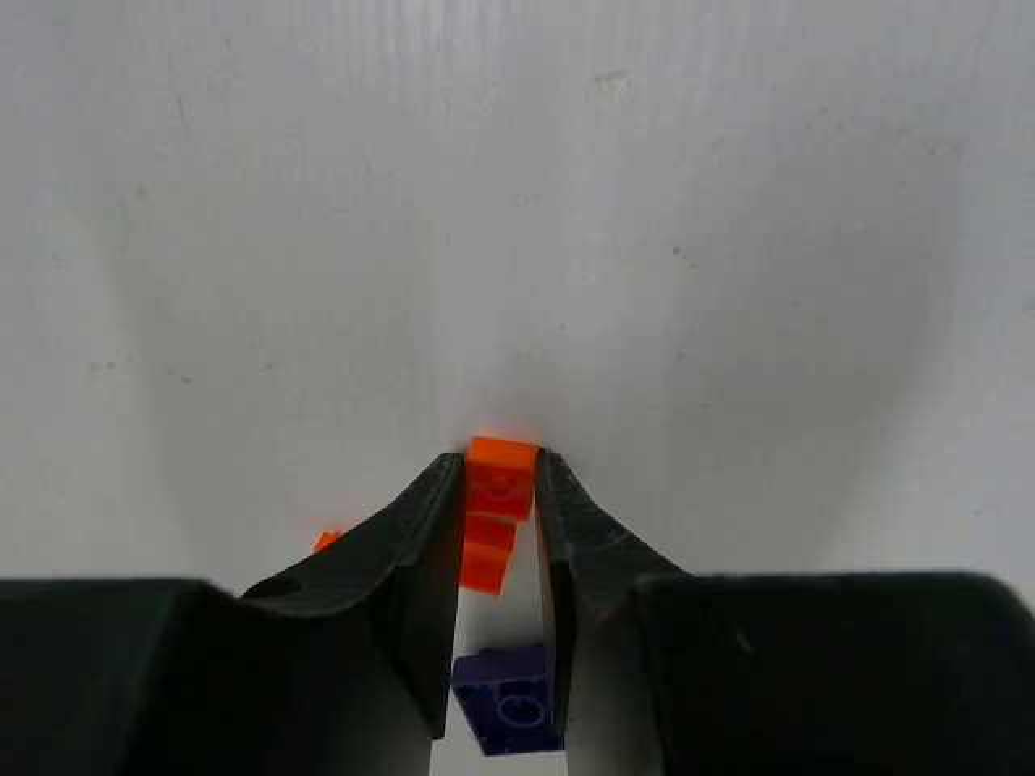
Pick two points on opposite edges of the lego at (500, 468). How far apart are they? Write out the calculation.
Real span ≈ 1.8 cm
Endpoints: (494, 516), (504, 440)
Apparent span = sqrt((504 - 494)^2 + (516 - 440)^2) = 77 px
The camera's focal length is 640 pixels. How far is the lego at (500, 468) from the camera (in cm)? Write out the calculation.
Depth = focal length * real span / apparent span = 640 * 1.8 / 77 = 15.0 cm
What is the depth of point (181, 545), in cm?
17.6
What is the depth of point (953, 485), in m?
0.142
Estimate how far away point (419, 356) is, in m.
0.142
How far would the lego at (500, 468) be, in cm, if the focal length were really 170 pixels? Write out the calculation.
Depth = focal length * real span / apparent span = 170 * 1.8 / 77 = 4.0 cm
